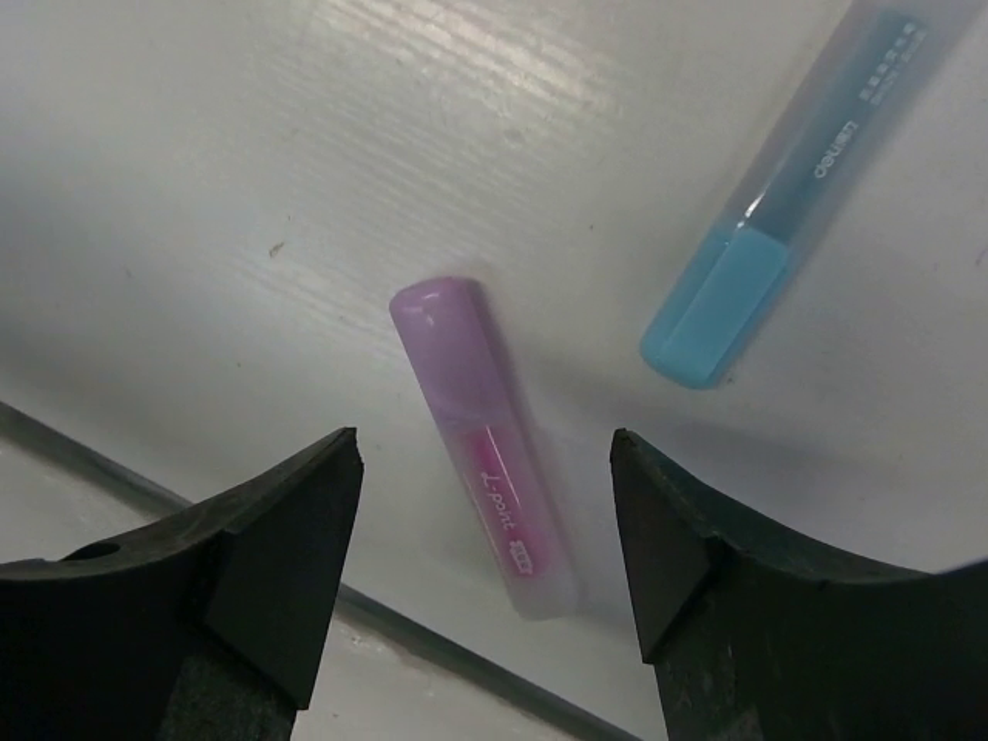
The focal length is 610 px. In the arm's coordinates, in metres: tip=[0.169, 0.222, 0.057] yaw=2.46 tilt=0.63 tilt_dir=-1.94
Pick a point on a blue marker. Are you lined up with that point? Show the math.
Blue marker: pixel (746, 261)
Going straight down, the gripper lands at: (519, 390)
Error right in the image: about 0.061 m
Error up in the image: about 0.043 m
Image right, in the arm's axes = (cos(yaw), sin(yaw)) = (cos(2.46), sin(2.46)) = (-0.777, 0.630)
Image up, in the arm's axes = (-sin(yaw), cos(yaw)) = (-0.630, -0.777)
Move = error right * image right + error up * image up = 0.061 * (-0.777, 0.630) + 0.043 * (-0.630, -0.777) = (-0.074, 0.005) m
Target = tip + move = (0.169, 0.222) + (-0.074, 0.005) = (0.095, 0.227) m
Length of the move = sqrt((-0.074)^2 + 0.005^2) = 0.074 m
Lined up (within 0.02 m)? 0.074 >= 0.02, so no
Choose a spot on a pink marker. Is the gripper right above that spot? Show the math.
Pink marker: pixel (443, 323)
Going straight down, the gripper lands at: (519, 390)
Error right in the image: about -0.020 m
Error up in the image: about 0.023 m
Image right, in the arm's axes = (cos(yaw), sin(yaw)) = (cos(2.46), sin(2.46)) = (-0.777, 0.630)
Image up, in the arm's axes = (-sin(yaw), cos(yaw)) = (-0.630, -0.777)
Move = error right * image right + error up * image up = -0.020 * (-0.777, 0.630) + 0.023 * (-0.630, -0.777) = (0.001, -0.030) m
Target = tip + move = (0.169, 0.222) + (0.001, -0.030) = (0.170, 0.192) m
Length of the move = sqrt(0.001^2 + (-0.030)^2) = 0.030 m
Lined up (within 0.02 m)? 0.030 >= 0.02, so no
